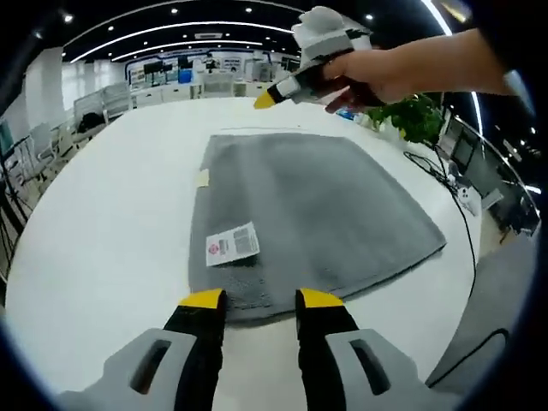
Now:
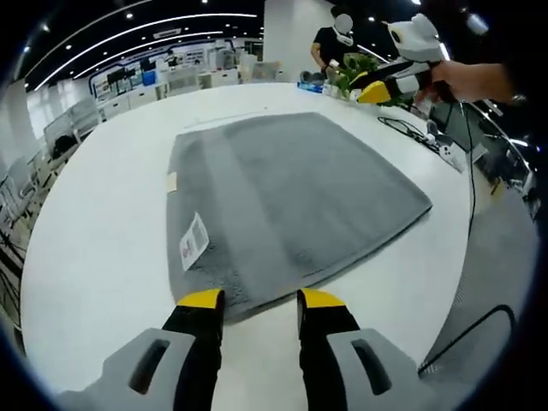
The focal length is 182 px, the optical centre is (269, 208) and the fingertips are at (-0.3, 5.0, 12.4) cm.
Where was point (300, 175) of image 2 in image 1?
[329, 196]
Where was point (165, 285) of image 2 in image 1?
[183, 280]
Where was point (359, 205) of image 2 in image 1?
[381, 232]
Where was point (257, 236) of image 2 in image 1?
[286, 247]
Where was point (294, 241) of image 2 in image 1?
[320, 257]
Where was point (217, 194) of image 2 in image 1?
[250, 200]
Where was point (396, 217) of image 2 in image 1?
[412, 249]
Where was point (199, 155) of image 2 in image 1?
[233, 158]
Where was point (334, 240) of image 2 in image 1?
[356, 261]
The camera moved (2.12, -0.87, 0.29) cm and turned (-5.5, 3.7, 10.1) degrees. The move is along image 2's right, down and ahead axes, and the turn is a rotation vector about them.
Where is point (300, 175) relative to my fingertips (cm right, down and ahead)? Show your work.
Same point in image 1: (329, 196)
Lens distortion: too large to triangulate
Estimated depth ≈ 24.9 cm
Right of the camera ≈ 4.4 cm
Down from the camera ≈ -4.7 cm
From the fingertips = (right, down, depth) - fingertips = (4.4, -4.7, 24.9) - (-0.3, 5.0, 12.4) = (4.7, -9.7, 12.5) cm
Would the fingertips close on that exact spot? no
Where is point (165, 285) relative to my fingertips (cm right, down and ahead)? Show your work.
Same point in image 1: (183, 280)
Lens distortion: too large to triangulate
Estimated depth ≈ 13.1 cm
Right of the camera ≈ -9.2 cm
Down from the camera ≈ 6.8 cm
From the fingertips = (right, down, depth) - fingertips = (-9.2, 6.8, 13.1) - (-0.3, 5.0, 12.4) = (-8.9, 1.8, 0.7) cm
Would the fingertips close on that exact spot? no
